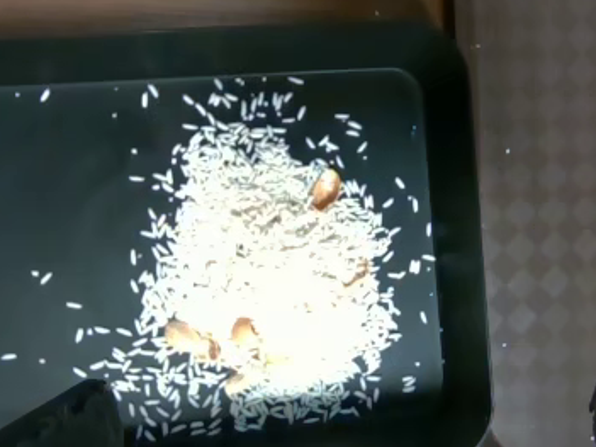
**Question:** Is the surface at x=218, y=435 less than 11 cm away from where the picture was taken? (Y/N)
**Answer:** N

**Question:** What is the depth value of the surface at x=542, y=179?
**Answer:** approx. 26.2 cm

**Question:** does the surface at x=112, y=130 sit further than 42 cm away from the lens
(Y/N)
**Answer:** N

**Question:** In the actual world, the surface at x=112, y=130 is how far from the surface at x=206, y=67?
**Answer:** approx. 5.1 cm

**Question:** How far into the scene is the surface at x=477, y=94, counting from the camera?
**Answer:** approx. 26.0 cm

